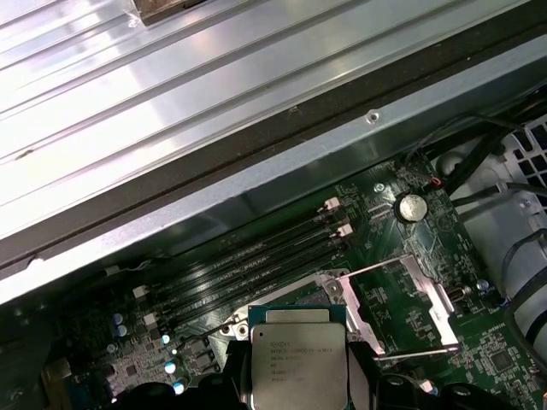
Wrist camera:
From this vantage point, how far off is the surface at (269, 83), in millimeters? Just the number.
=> 289
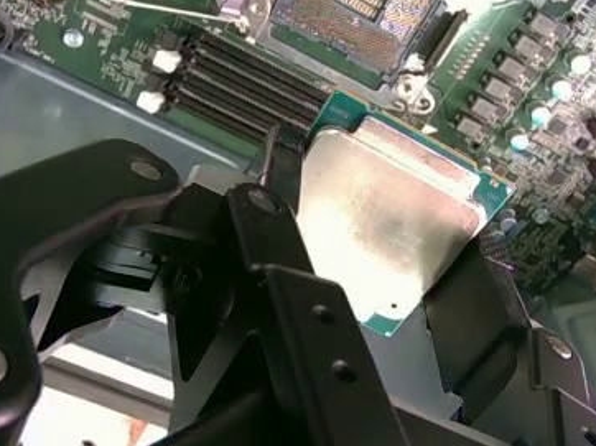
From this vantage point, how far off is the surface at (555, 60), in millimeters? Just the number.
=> 272
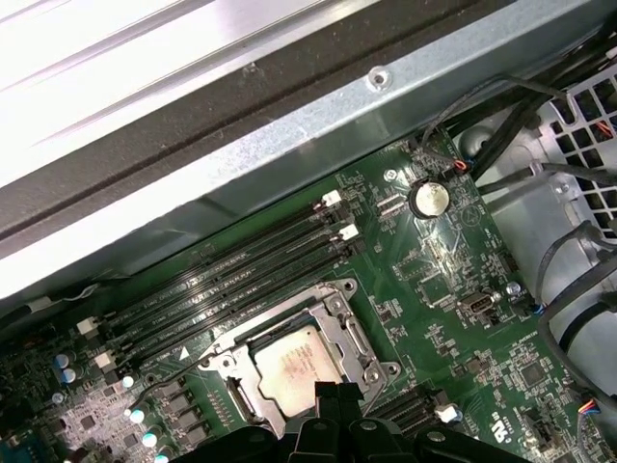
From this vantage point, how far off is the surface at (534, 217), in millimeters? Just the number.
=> 245
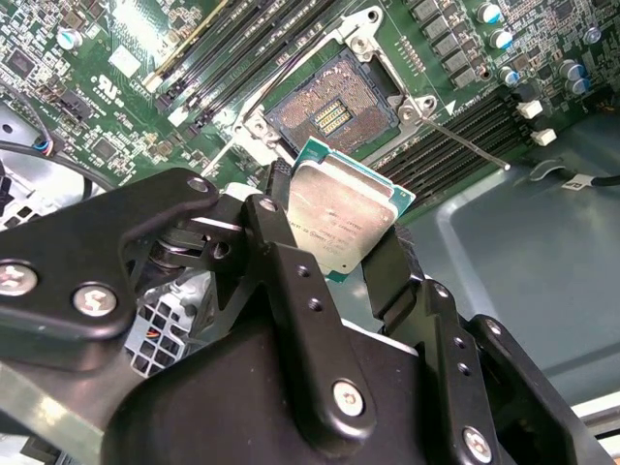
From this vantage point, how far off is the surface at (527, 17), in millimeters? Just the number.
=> 189
